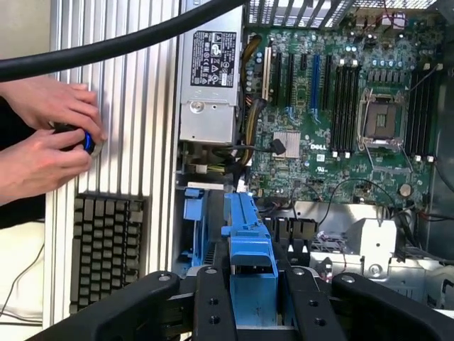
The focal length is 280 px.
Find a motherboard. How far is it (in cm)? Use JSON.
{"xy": [349, 91], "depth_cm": 46.5}
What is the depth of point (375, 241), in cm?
39.9
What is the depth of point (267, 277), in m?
0.113
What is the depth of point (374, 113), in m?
0.466
